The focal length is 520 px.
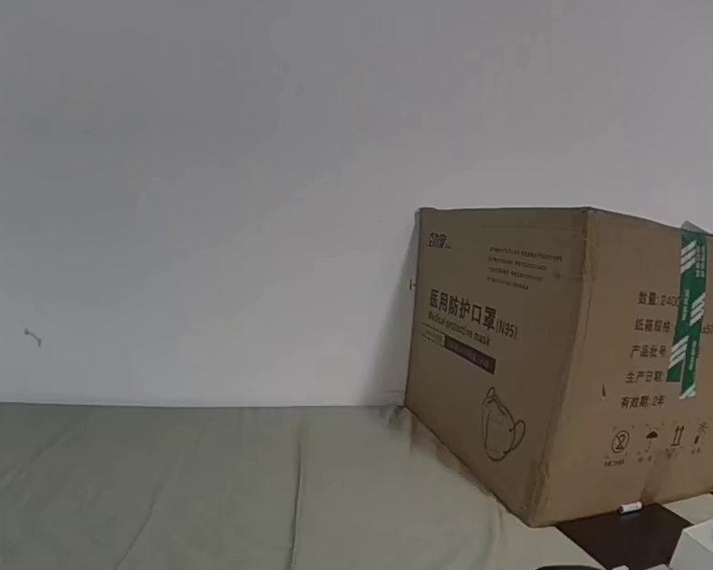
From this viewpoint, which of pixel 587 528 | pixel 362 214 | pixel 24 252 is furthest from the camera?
pixel 362 214

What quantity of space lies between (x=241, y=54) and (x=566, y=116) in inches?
34.50

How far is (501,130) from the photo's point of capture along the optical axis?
1294 millimetres

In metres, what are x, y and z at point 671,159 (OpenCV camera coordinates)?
(1.024, -0.410, 1.462)

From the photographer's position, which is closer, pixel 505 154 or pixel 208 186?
pixel 208 186

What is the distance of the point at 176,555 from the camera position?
1.868 feet

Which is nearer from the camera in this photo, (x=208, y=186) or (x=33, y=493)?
(x=33, y=493)

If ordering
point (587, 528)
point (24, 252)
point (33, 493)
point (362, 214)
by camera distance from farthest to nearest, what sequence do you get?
point (362, 214), point (24, 252), point (587, 528), point (33, 493)

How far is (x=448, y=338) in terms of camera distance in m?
1.109

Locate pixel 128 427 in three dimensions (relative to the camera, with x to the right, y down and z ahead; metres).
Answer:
(-0.465, 0.294, 0.959)

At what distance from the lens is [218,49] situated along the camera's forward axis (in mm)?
1083

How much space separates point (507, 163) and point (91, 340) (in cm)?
111.8

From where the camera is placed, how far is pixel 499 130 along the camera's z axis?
4.243 ft

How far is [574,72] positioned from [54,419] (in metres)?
1.607

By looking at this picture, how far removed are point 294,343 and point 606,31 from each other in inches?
51.27

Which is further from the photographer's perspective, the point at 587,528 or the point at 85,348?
the point at 85,348

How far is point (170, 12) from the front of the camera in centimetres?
103.9

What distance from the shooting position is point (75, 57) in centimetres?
98.2

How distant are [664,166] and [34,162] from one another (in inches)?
69.20

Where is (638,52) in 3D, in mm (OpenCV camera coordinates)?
(912, -723, 1395)

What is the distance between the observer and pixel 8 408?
95.0 centimetres

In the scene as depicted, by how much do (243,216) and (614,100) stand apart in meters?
1.132

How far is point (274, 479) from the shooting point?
2.694 feet
